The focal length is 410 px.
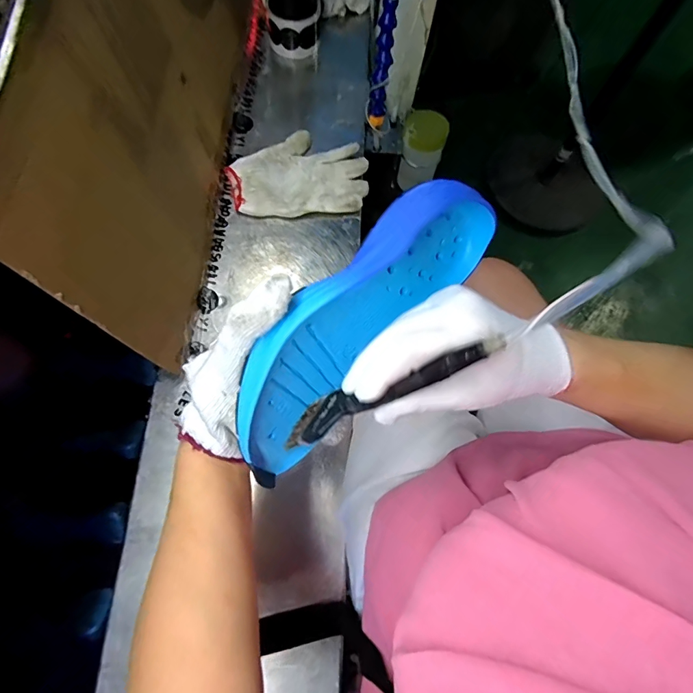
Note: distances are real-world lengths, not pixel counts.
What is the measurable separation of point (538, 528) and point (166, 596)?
0.725ft

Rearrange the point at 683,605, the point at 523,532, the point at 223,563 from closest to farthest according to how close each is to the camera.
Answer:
the point at 683,605 → the point at 523,532 → the point at 223,563

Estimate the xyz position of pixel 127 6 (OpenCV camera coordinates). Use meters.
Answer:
(-0.181, -0.281, 0.343)

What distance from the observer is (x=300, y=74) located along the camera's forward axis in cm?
69.2

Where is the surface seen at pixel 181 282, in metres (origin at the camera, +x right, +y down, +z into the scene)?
(-0.195, -0.075, 0.489)

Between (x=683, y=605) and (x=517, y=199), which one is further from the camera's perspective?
(x=517, y=199)

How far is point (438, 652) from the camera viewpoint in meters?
0.213

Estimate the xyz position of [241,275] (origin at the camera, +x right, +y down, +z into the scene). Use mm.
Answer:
(-140, -95, 554)

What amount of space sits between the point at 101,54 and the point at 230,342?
25.5 centimetres

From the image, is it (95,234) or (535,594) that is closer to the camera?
(535,594)

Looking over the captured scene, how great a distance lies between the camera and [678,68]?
146.1 cm

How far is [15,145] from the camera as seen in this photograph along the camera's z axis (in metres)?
0.242

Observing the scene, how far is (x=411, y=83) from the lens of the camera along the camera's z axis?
85.8 cm

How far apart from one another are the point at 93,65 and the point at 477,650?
44.6 centimetres

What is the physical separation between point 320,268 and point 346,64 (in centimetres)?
39.3

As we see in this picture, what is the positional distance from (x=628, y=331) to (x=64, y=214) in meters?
1.539

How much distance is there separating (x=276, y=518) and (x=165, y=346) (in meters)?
0.229

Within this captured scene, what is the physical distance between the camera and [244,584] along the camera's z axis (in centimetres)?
26.8

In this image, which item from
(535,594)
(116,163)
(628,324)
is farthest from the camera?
(628,324)

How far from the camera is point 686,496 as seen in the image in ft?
0.744

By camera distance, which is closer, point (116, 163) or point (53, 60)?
point (53, 60)

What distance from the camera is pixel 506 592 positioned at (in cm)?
21.6

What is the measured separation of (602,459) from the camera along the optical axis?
26.6 centimetres
